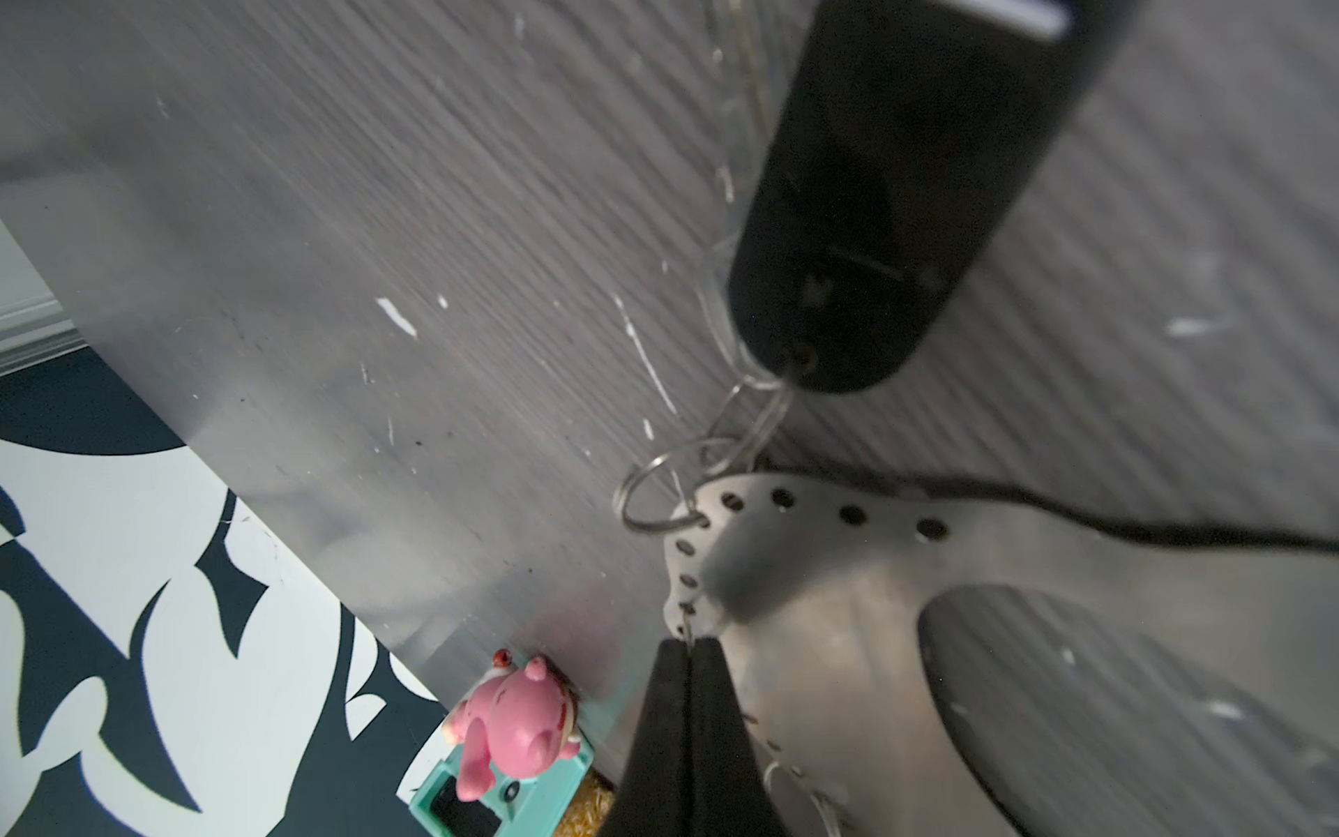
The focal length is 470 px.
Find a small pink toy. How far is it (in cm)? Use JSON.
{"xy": [513, 722], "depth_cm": 17.7}
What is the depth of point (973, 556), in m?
0.062
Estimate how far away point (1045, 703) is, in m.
0.070
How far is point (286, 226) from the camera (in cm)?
11.6
